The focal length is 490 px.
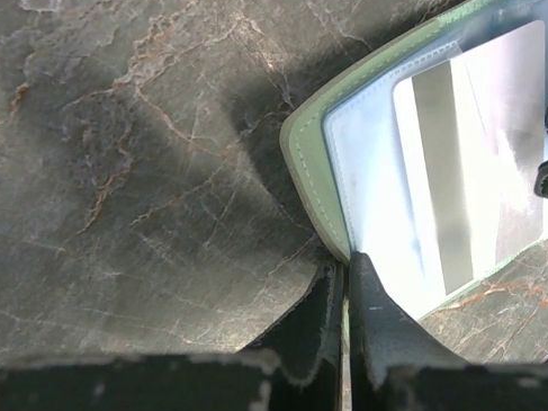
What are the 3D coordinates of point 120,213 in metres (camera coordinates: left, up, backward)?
(0.036, -0.002, -0.125)

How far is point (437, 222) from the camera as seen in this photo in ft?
0.50

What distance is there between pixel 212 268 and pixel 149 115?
46mm

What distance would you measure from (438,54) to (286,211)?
2.39 inches

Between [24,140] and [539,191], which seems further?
[539,191]

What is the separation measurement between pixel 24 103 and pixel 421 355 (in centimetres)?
9.3

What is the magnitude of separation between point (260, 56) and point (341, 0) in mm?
25

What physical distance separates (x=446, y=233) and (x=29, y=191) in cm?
11.9

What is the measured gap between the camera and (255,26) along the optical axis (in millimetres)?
117

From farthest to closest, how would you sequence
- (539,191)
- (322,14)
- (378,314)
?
(539,191) → (322,14) → (378,314)

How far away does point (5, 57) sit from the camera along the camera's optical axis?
0.10 meters

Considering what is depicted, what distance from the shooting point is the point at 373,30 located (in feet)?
0.42

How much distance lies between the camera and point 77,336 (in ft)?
0.44

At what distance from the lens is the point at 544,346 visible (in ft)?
0.73

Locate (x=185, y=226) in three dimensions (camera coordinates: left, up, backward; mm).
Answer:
(22, -6, -132)

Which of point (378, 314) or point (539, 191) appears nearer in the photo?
point (378, 314)

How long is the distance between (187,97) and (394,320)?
0.07 metres

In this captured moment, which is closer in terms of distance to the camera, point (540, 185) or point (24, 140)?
point (24, 140)

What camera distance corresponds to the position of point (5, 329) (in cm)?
12.7

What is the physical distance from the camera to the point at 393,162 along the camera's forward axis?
137 mm

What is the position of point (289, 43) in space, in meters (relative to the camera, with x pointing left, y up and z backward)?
(-0.004, 0.040, -0.121)

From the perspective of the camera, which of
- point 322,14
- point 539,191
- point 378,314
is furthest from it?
point 539,191

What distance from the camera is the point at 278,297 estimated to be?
15.3 centimetres
